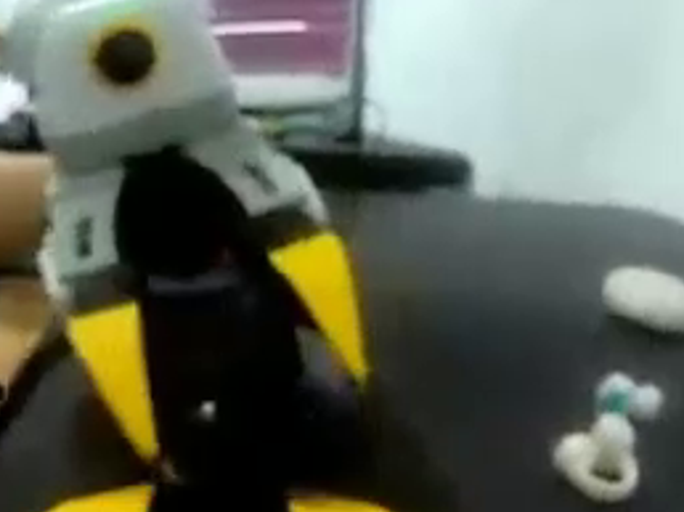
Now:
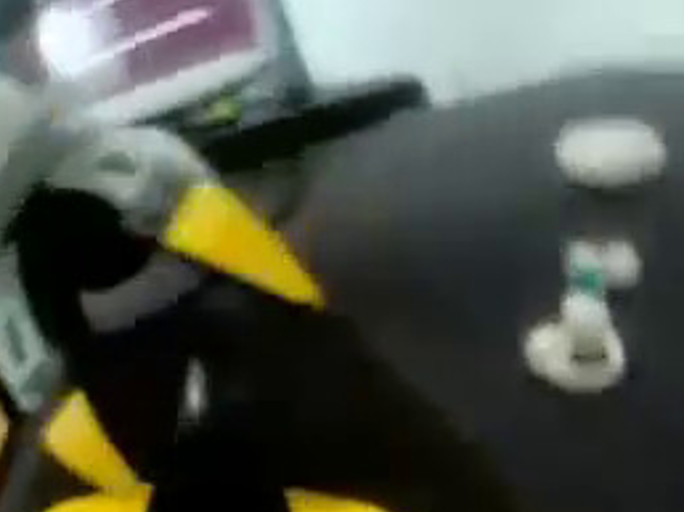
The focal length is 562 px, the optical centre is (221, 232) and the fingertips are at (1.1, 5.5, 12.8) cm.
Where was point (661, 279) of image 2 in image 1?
[680, 424]
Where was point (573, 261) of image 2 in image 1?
[602, 383]
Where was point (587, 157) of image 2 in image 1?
[630, 291]
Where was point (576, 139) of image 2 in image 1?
[622, 271]
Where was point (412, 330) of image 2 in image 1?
[443, 399]
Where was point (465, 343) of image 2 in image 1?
[494, 426]
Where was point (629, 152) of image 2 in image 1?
[671, 299]
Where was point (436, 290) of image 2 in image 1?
[469, 369]
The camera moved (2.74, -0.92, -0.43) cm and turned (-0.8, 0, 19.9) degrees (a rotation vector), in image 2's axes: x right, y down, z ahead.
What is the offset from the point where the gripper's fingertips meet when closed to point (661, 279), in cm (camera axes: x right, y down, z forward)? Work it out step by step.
Match in image 1: (680, 424)
Lens distortion: too large to triangulate
Depth by eye ≈ 14.7 cm
Right of the camera ≈ 14.9 cm
Down from the camera ≈ 1.6 cm
From the fingertips = (right, down, depth) - fingertips = (14.9, 1.6, 14.7) - (1.1, 5.5, 12.8) = (13.8, -3.9, 1.9) cm
Between the fingers? no
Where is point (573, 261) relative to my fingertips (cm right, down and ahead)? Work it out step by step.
Match in image 1: (602, 383)
Lens distortion: too large to triangulate
Depth by eye ≈ 16.2 cm
Right of the camera ≈ 11.8 cm
Down from the camera ≈ 1.0 cm
From the fingertips = (right, down, depth) - fingertips = (11.8, 1.0, 16.2) - (1.1, 5.5, 12.8) = (10.7, -4.5, 3.4) cm
Between the fingers? no
